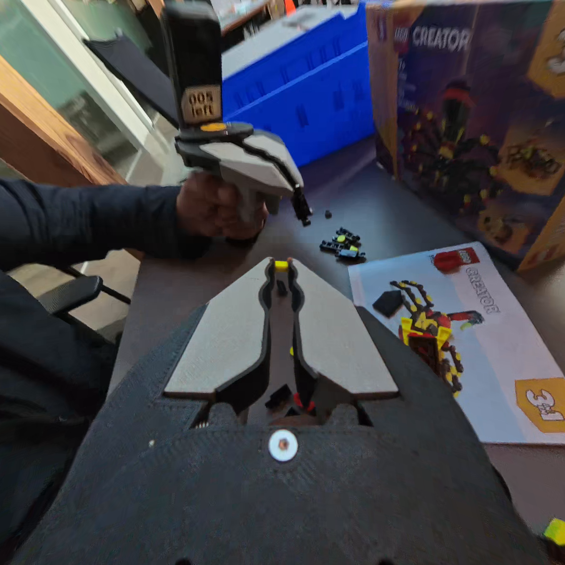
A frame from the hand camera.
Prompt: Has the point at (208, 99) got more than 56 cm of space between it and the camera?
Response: Nope.

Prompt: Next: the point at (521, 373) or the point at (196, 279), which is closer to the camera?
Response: point at (521, 373)

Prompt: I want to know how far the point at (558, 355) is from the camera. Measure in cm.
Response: 13.9

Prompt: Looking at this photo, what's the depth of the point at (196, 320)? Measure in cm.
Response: 8.7

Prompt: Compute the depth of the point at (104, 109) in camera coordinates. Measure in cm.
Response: 368.5

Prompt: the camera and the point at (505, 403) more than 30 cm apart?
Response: Nope.

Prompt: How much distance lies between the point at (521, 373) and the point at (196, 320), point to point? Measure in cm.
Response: 18.3

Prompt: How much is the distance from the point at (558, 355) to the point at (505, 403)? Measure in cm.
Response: 4.4

